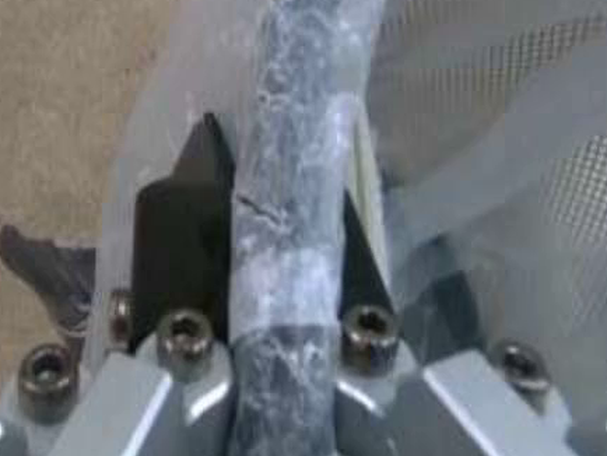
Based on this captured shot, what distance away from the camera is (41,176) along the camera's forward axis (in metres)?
0.436

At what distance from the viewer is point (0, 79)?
44.7 centimetres

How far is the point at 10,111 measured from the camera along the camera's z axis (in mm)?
443

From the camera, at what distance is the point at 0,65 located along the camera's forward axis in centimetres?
45.0

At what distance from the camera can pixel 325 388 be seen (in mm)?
100

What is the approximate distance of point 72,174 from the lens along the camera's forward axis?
443 mm

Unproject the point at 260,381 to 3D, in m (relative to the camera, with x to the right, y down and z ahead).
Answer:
(-0.006, 0.016, 0.097)

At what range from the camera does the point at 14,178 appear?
16.95 inches

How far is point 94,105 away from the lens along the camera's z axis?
1.513 ft

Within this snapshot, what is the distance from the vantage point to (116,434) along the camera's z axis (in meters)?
0.078

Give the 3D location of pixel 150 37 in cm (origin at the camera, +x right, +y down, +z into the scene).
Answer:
(-11.2, -10.5, 48.8)

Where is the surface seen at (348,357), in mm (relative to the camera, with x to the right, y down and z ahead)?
(6, 14, 103)
